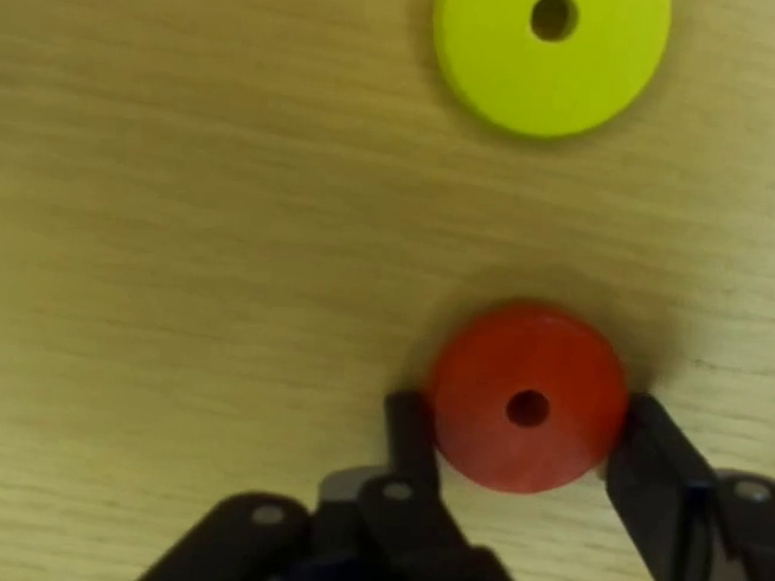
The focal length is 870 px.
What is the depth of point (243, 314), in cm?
16.5
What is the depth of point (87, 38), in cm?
14.8
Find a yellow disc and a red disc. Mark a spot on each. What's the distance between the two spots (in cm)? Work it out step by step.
Yellow disc: pixel (555, 2), depth ≈ 13.7 cm
Red disc: pixel (529, 396), depth ≈ 16.2 cm
Gap in the image plane ≈ 6.4 cm
Depth gap = 16.2 - 13.7 = 2.5 cm
Straight-line distance = √(gap in the image plane² + depth gap²) = √(6.4² + 2.5²) = 6.9 cm
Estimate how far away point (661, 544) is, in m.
0.140
